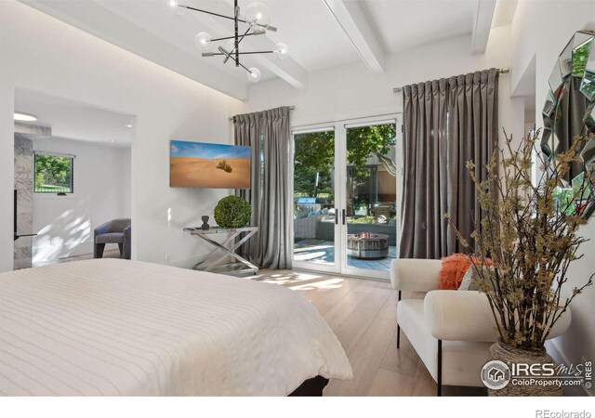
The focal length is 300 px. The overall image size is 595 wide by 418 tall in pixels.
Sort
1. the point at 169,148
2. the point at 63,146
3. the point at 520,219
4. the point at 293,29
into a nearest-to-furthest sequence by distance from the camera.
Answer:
1. the point at 520,219
2. the point at 293,29
3. the point at 169,148
4. the point at 63,146

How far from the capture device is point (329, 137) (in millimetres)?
4418

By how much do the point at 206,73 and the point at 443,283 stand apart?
3.97 m

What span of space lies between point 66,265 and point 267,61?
9.59 feet

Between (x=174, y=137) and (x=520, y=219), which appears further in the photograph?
(x=174, y=137)

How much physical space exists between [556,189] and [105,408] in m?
2.26

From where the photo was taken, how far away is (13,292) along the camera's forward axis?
1323 millimetres

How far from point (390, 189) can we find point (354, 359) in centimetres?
254

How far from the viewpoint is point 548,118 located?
1901mm

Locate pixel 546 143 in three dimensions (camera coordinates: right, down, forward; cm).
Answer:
(159, -42, 191)

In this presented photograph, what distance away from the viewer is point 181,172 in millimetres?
4039

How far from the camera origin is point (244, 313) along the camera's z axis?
1.14m

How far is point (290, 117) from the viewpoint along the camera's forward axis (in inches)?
181

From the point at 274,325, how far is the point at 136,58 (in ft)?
12.4

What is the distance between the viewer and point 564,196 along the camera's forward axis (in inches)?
62.3

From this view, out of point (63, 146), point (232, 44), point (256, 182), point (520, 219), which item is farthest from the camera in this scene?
point (63, 146)

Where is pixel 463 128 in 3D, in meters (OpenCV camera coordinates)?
(1.86, -0.90, 3.36)

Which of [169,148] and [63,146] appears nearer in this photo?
[169,148]

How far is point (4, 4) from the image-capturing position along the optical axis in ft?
8.40

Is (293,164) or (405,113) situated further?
(293,164)

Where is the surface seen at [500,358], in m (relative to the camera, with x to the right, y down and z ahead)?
(0.84, 0.62, 1.24)

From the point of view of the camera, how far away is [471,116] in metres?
3.32

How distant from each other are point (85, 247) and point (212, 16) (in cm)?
592
